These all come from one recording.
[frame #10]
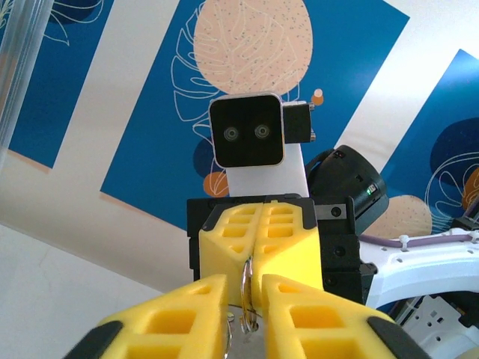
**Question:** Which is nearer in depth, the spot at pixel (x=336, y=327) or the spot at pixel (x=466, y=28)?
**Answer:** the spot at pixel (x=336, y=327)

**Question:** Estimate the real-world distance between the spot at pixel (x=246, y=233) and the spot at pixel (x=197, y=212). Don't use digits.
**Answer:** six centimetres

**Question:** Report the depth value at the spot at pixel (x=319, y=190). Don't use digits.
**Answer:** twenty-four centimetres

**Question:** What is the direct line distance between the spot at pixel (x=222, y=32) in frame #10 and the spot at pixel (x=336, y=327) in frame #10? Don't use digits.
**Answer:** sixty-one centimetres

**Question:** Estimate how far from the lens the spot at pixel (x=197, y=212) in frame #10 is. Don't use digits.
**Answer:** eighteen centimetres

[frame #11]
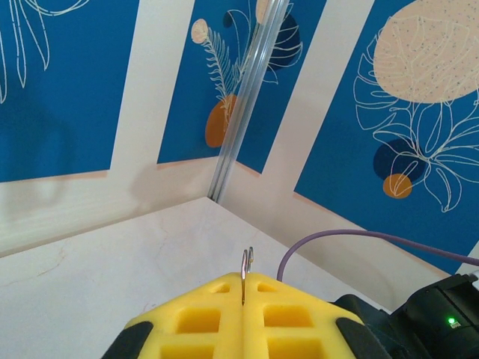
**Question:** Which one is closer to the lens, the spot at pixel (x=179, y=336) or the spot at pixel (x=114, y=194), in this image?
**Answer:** the spot at pixel (x=179, y=336)

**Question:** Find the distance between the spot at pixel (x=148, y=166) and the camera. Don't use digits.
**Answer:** sixty-nine centimetres

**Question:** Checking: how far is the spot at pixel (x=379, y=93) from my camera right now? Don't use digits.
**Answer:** sixty-nine centimetres

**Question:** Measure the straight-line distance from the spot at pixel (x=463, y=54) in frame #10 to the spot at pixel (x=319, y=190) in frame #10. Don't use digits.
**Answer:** fifty-nine centimetres

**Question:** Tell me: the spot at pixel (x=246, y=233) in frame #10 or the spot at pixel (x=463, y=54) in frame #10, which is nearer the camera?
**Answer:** the spot at pixel (x=246, y=233) in frame #10

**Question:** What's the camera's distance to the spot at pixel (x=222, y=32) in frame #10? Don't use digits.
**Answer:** fifty-eight centimetres

